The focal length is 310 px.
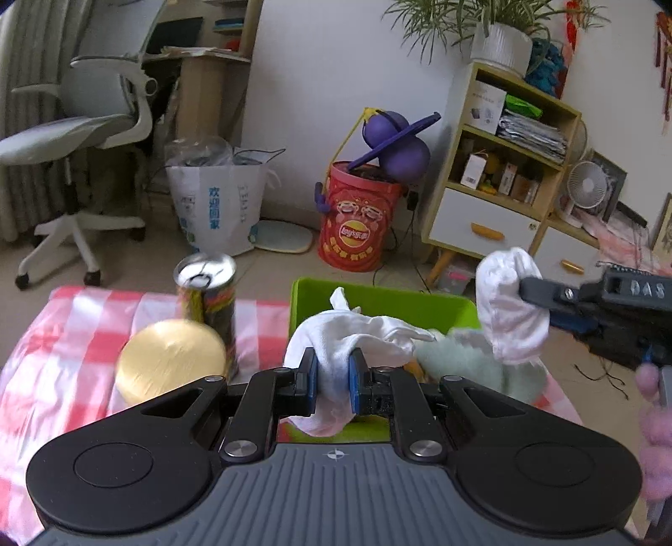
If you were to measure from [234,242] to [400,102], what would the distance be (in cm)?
78.7

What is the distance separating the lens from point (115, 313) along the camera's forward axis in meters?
0.34

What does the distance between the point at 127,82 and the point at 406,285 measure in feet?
3.86

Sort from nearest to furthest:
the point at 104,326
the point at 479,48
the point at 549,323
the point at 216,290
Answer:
the point at 549,323 → the point at 216,290 → the point at 104,326 → the point at 479,48

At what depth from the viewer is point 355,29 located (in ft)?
2.83

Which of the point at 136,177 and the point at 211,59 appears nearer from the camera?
the point at 211,59

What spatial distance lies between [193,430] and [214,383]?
0.093 feet

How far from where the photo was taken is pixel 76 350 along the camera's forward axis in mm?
276

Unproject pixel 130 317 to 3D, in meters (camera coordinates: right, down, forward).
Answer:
(-0.264, 0.043, 0.343)

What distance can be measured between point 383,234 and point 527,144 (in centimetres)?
58.6

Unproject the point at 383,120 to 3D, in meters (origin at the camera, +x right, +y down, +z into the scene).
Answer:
(0.151, -0.508, 0.880)

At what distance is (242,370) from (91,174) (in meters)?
1.44

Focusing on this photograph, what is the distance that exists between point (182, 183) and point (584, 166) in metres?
1.42

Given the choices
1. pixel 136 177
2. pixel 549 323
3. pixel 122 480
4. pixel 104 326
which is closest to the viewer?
pixel 122 480

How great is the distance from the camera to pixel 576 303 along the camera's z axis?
138 millimetres

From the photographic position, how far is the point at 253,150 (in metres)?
1.07

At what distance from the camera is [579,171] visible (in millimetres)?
847

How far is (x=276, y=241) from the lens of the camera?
1.19 meters

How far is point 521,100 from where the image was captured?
687 millimetres

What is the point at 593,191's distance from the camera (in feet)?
2.78

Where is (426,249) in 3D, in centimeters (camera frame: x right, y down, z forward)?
(36.0, -13.6, 119.6)

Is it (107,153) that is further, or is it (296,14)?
(107,153)

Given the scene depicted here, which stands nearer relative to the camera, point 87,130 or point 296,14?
point 87,130
